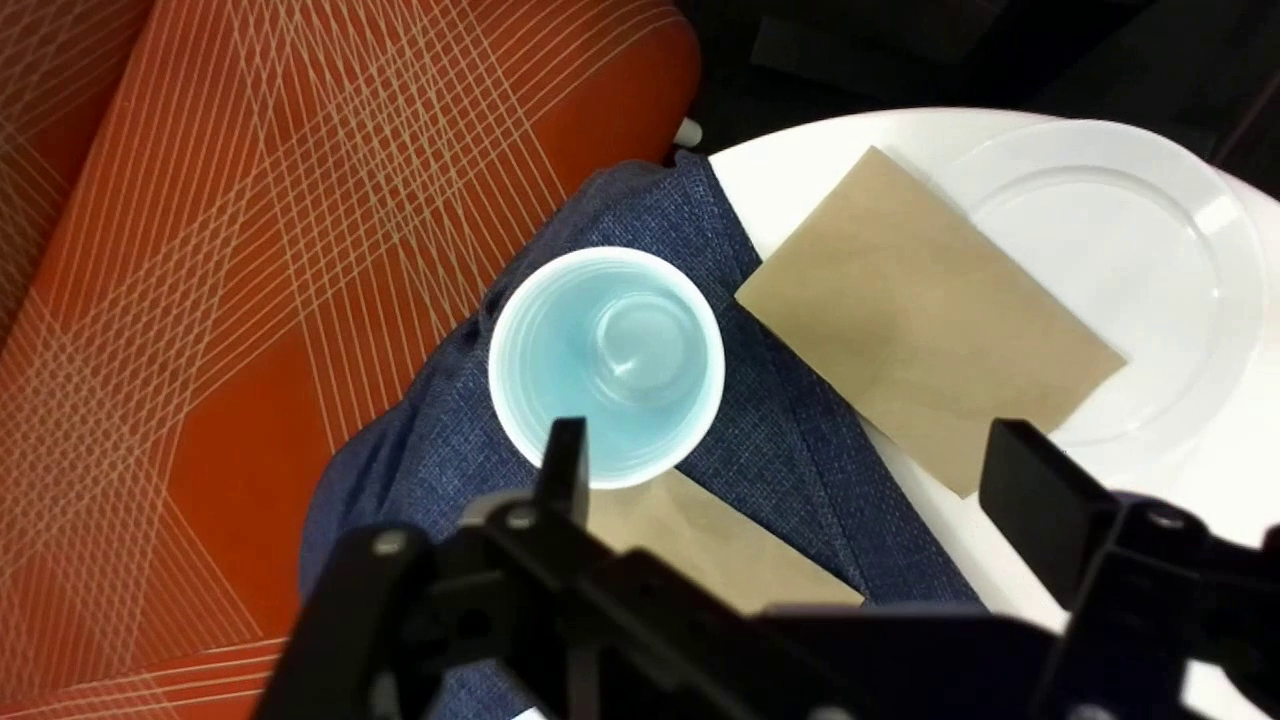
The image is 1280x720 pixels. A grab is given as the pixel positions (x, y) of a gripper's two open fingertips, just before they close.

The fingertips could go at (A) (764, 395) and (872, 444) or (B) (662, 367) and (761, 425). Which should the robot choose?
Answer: B

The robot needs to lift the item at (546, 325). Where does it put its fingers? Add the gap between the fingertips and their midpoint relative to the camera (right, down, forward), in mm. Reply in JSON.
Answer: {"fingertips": [[534, 260], [736, 300]], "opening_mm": 90, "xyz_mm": [-5, -35, 316]}

